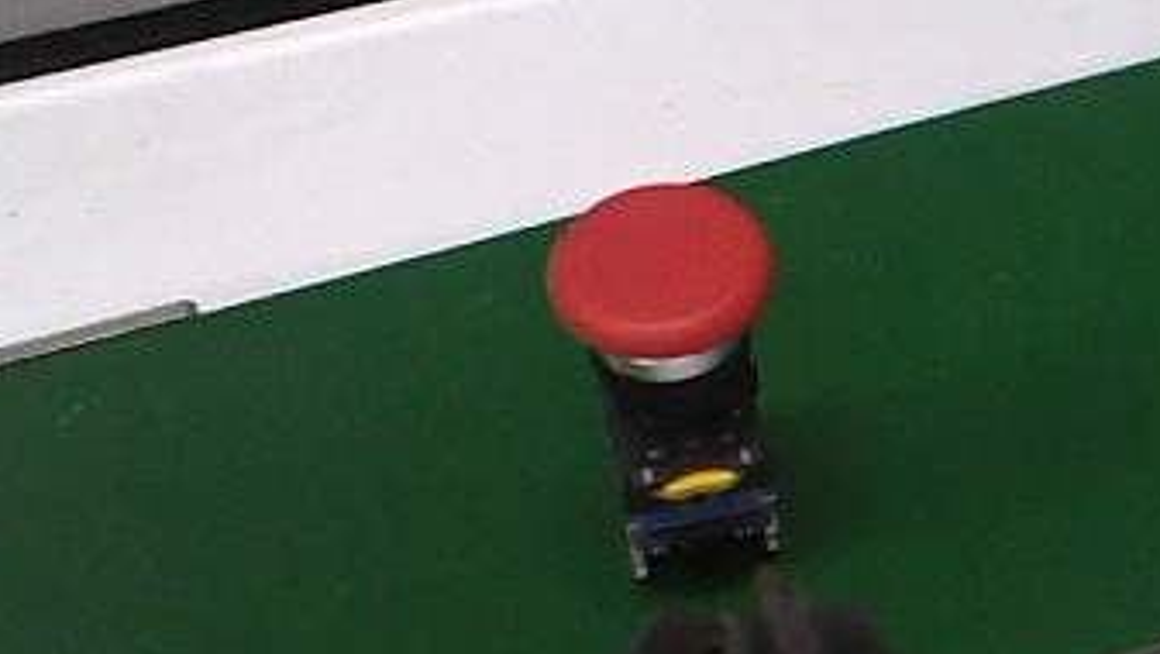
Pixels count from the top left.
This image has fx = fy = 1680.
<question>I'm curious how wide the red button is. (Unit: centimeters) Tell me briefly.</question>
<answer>The real width of the red button is roughly 3.7 cm.</answer>
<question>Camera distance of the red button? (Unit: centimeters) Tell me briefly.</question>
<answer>The depth of the red button is 27.8 cm.</answer>
